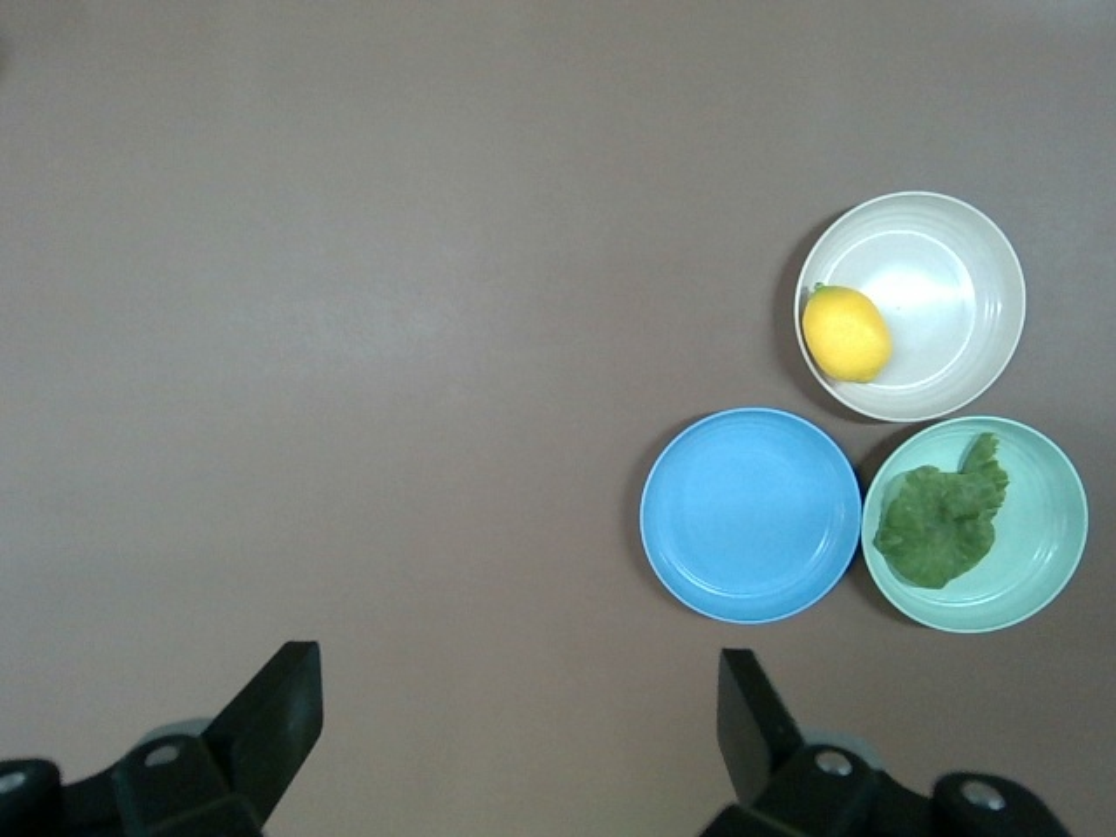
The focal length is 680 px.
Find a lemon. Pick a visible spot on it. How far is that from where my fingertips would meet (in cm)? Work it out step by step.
Where the fingertips would meet: pixel (521, 681), depth ≈ 16.4 cm
Lemon: pixel (848, 332), depth ≈ 54.7 cm
Forward = object depth - fingertip depth = 54.7 - 16.4 = 38.3 cm
Right of the fingertips ≈ 24.2 cm
Down from the fingertips ≈ -13.9 cm
Distance = √(forward² + right² + down²) = √(38.3² + 24.2² + (-13.9)²) = 47.4 cm
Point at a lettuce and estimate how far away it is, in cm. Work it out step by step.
Position in the image: (942, 522)
Edge pixels: (884, 557), (1006, 475)
Size in pixels = √((1006 - 884)² + (557 - 475)²) = 147 px
Actual size ≈ 12.9 cm
Depth = focal length × actual size / size in pixels = 680 × 12.9 / 147 = 59.7 cm
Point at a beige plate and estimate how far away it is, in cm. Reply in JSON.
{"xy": [949, 262], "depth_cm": 59.6}
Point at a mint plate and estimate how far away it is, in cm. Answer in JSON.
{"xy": [1048, 558], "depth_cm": 60.9}
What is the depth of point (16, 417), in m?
0.649
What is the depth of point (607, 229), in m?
0.611
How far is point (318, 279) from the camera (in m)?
0.625
